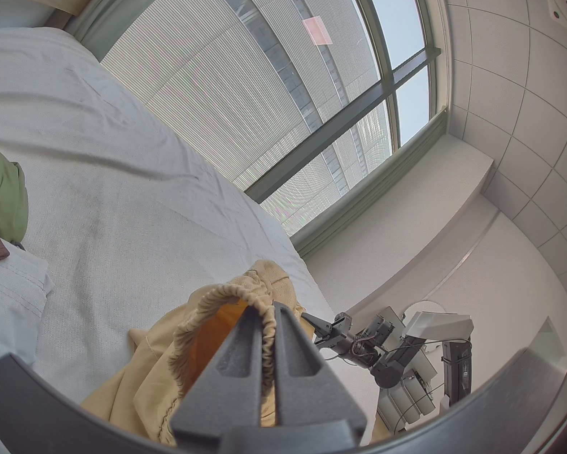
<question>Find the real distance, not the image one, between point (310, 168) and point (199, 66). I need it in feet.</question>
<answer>3.6</answer>
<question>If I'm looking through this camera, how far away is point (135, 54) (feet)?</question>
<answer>1.6</answer>
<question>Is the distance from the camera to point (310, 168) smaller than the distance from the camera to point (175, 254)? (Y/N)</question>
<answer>N</answer>
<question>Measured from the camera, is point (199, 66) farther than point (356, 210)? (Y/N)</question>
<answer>N</answer>
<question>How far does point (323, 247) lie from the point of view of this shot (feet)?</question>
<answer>7.1</answer>
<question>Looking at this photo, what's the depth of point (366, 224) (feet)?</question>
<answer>6.7</answer>
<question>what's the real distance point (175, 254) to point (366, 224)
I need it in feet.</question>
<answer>6.8</answer>
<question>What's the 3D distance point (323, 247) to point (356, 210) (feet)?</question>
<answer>1.8</answer>
